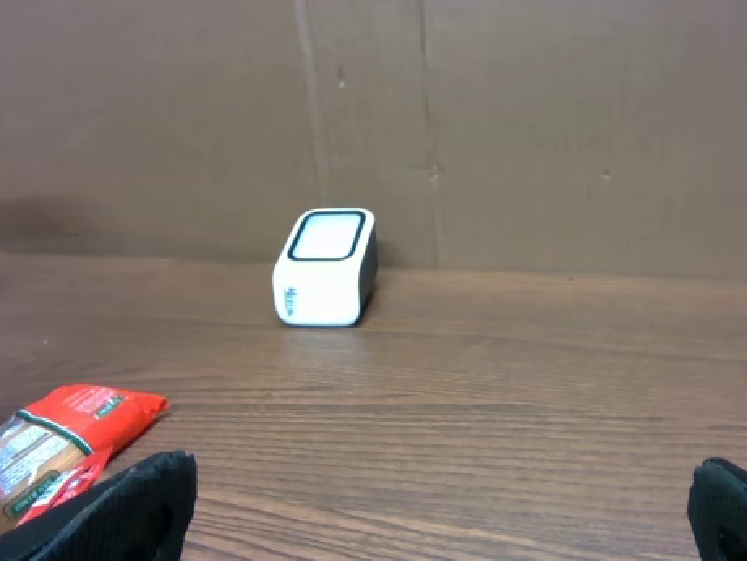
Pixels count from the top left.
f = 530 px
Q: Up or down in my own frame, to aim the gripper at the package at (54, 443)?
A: down
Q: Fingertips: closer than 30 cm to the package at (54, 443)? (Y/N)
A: N
